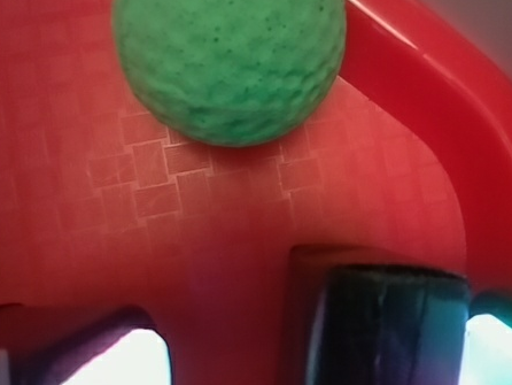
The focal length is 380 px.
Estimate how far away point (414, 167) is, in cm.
9.6
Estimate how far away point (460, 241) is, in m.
0.098
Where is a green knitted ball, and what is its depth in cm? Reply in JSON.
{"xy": [230, 24], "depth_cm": 5.1}
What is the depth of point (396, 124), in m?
0.095
